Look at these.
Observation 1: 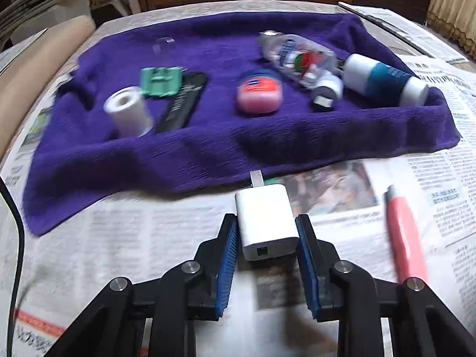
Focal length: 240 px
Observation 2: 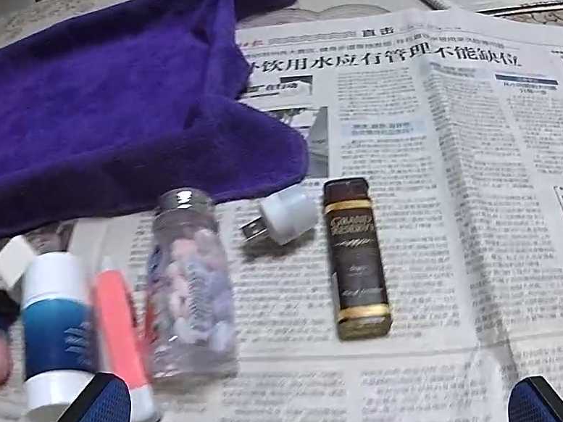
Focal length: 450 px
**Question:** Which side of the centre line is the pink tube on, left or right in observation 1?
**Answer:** right

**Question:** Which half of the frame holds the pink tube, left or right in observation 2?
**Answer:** left

